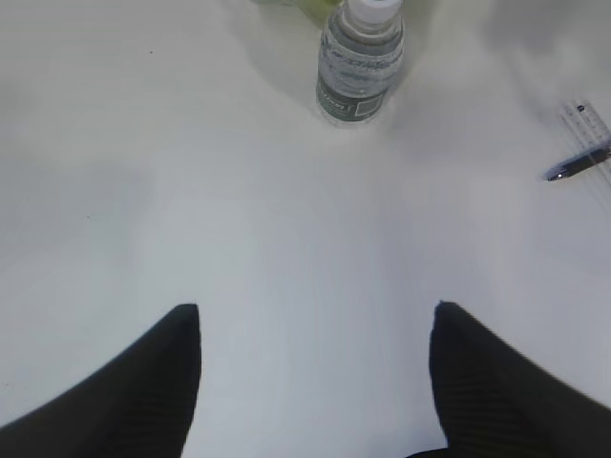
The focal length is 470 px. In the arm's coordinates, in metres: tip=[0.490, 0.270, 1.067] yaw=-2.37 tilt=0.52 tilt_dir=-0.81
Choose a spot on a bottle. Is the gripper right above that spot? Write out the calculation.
Bottle: at (361, 40)
Going straight down, the gripper lands at: (308, 300)
Error right in the image ≈ 0.031 m
Error up in the image ≈ 0.167 m
Image right, in the arm's axes = (cos(yaw), sin(yaw)) = (cos(-2.37), sin(-2.37)) = (-0.717, -0.697)
Image up, in the arm's axes = (-sin(yaw), cos(yaw)) = (0.697, -0.717)
Move = error right * image right + error up * image up = 0.031 * (-0.717, -0.697) + 0.167 * (0.697, -0.717) = (0.094, -0.141) m
New position = tip + move = (0.490, 0.270) + (0.094, -0.141) = (0.584, 0.129) m
Length of the move = sqrt(0.094^2 + (-0.141)^2) = 0.169 m
Lined up (within 0.02 m)? 0.169 >= 0.02, so no
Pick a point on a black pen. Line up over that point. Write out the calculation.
Black pen: at (586, 161)
Going straight down, the gripper lands at: (308, 300)
Error right in the image ≈ 0.249 m
Error up in the image ≈ 0.126 m
Image right, in the arm's axes = (cos(yaw), sin(yaw)) = (cos(-2.37), sin(-2.37)) = (-0.717, -0.697)
Image up, in the arm's axes = (-sin(yaw), cos(yaw)) = (0.697, -0.717)
Move = error right * image right + error up * image up = 0.249 * (-0.717, -0.697) + 0.126 * (0.697, -0.717) = (-0.091, -0.264) m
New position = tip + move = (0.490, 0.270) + (-0.091, -0.264) = (0.399, 0.006) m
Length of the move = sqrt((-0.091)^2 + (-0.264)^2) = 0.279 m
Lined up to begin with (within 0.02 m)? 0.279 >= 0.02, so no
